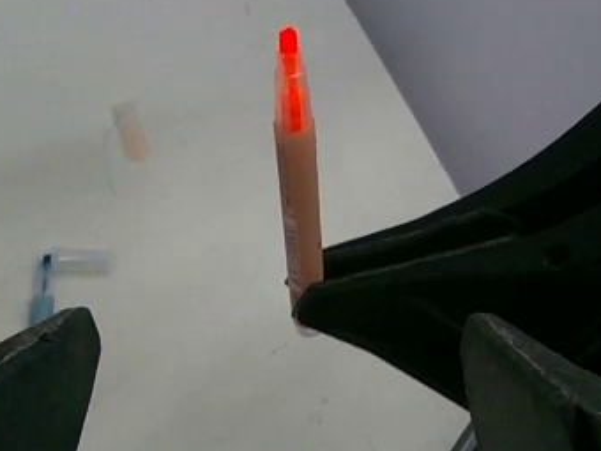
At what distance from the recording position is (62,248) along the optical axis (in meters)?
0.393

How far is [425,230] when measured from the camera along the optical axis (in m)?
0.224

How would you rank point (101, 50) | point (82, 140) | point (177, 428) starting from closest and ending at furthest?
point (177, 428), point (82, 140), point (101, 50)

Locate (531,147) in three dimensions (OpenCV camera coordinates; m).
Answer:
(0.245, -0.083, 0.740)

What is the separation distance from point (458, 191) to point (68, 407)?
707mm

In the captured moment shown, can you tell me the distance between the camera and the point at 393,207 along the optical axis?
641 millimetres

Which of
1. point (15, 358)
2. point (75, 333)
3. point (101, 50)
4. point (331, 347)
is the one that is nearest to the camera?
point (15, 358)

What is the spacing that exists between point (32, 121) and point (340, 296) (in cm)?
27.6

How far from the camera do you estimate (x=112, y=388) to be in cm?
38.0

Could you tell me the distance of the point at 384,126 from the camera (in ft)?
2.254

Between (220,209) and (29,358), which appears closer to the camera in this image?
(29,358)

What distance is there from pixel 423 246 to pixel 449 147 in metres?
0.587

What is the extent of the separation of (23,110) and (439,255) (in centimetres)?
29.6

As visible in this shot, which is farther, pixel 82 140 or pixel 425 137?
pixel 425 137

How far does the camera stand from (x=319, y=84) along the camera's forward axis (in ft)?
2.093

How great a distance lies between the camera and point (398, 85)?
79.6cm

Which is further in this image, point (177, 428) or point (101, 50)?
point (101, 50)

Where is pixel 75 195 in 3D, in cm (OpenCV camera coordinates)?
(-13.4, -1.8, 41.3)

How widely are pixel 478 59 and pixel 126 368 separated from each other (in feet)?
1.705

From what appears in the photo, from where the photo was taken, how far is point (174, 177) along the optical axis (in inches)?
18.61

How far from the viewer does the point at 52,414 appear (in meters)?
0.126

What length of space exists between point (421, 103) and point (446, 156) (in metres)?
0.066

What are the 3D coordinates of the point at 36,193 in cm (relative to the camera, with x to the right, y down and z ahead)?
(-15.1, -1.8, 39.6)
